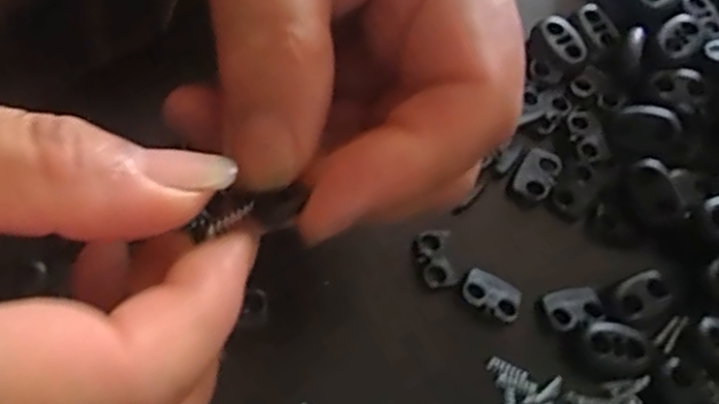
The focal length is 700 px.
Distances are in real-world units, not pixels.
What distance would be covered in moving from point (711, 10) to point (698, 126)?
0.051 m

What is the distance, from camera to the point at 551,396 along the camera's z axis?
0.690ft

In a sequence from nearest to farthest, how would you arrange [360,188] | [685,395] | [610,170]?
[360,188]
[685,395]
[610,170]

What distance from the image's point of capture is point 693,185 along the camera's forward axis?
0.800 feet

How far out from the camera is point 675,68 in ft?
0.836

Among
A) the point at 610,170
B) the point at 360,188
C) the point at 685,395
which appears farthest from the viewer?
the point at 610,170

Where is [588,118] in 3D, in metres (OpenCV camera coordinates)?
(0.073, -0.027, 0.246)

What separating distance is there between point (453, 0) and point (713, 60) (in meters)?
0.155

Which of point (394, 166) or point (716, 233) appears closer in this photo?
point (394, 166)

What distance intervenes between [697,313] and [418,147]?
138 mm

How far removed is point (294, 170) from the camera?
13.8 centimetres

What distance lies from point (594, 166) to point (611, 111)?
0.020m

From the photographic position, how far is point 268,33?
0.446 feet

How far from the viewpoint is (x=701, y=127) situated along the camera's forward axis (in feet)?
0.808

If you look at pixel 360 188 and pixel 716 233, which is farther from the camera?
pixel 716 233

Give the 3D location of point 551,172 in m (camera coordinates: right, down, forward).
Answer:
(0.060, -0.009, 0.240)

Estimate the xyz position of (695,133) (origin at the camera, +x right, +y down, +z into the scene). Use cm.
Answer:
(10.5, -2.2, 24.6)

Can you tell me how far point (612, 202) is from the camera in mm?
238

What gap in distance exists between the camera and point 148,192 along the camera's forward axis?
4.51 inches

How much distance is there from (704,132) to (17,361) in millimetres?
226

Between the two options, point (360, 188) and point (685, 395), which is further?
point (685, 395)

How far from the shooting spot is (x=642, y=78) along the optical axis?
254 mm

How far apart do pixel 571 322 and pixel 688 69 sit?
9.9 centimetres
